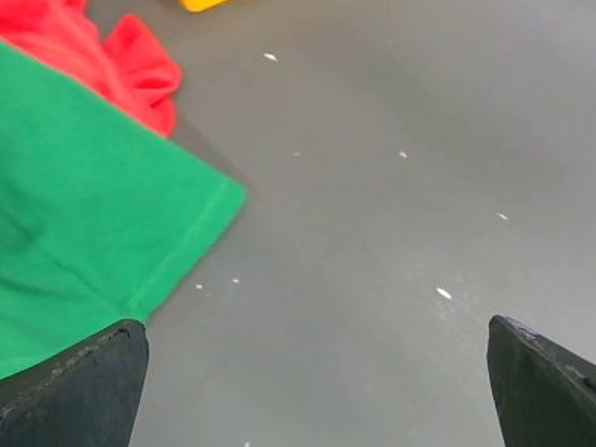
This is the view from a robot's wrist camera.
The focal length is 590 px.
Input: Tell me the distance between the camera and the table @ <316, 346>.
A: 68.1 cm
B: 33.4 cm
Output: B
Input: How far is the spot at pixel <343, 384> from the table @ <316, 346>?
A: 2.6 cm
B: 4.0 cm
Output: A
Input: Which sits further from the lens, the spot at pixel <378, 71> or the spot at pixel <209, 354>?
A: the spot at pixel <378, 71>
B: the spot at pixel <209, 354>
Output: A
Input: What's the depth of the spot at pixel <118, 306> in this frame?
A: 66.1 cm
B: 6.8 cm
C: 14.5 cm
D: 31.0 cm
Output: D
Input: Checking: how far is the spot at pixel <280, 310> from my camera right now?
A: 58.7 cm
B: 33.9 cm
Output: B
